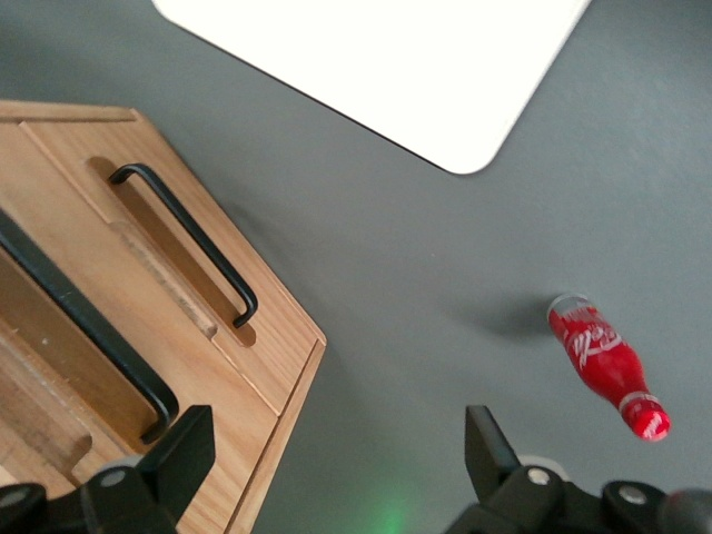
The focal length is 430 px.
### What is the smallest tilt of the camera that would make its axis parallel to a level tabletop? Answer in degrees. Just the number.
69

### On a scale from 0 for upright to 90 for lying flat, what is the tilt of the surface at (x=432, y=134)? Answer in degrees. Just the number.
88

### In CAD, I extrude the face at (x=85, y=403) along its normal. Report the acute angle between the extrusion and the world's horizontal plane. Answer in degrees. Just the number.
13

